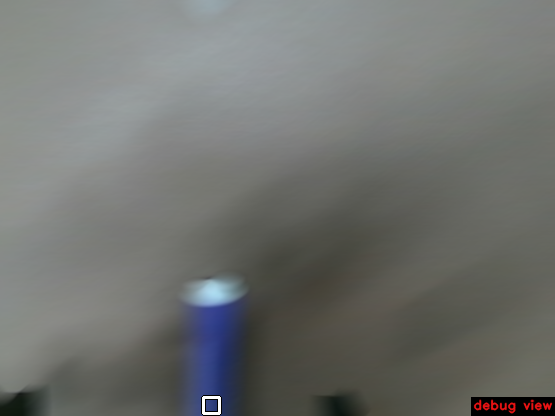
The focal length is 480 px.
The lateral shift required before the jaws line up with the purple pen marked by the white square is 0.4in right.
